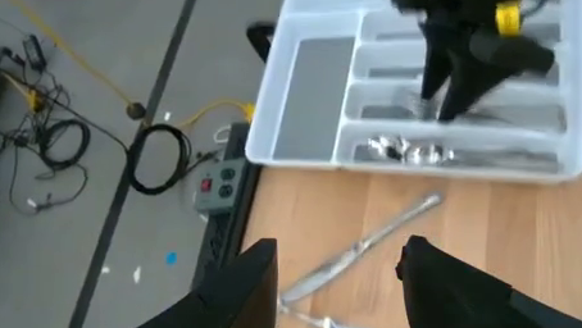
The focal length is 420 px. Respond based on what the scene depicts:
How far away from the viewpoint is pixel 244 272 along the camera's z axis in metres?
0.083

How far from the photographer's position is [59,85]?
238.3 centimetres

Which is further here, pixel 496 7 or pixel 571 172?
pixel 571 172

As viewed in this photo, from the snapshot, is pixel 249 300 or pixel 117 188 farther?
pixel 117 188

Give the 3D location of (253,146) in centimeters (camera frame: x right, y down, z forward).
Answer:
(-5.0, -2.2, 56.5)

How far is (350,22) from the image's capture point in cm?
61.8

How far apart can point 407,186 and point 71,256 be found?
5.863 feet

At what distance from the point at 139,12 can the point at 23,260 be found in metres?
1.428

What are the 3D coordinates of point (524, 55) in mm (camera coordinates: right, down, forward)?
(174, -80, 307)

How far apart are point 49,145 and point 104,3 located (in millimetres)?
943

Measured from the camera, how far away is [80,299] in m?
1.729

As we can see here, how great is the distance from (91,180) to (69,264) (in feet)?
1.317

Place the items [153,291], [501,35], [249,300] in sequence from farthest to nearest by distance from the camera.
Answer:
[153,291]
[501,35]
[249,300]

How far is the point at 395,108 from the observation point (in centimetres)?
54.8

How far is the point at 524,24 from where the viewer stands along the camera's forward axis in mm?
514

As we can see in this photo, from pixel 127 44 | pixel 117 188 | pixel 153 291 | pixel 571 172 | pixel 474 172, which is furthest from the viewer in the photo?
pixel 127 44

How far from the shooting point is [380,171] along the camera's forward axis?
493mm

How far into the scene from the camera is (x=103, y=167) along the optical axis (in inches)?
78.44

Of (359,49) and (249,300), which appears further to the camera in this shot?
(359,49)

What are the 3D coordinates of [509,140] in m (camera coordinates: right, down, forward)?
(0.247, -0.027, 0.462)

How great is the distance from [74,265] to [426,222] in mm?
1777

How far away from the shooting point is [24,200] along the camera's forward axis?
2.111 m

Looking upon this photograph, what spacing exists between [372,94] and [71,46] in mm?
2466
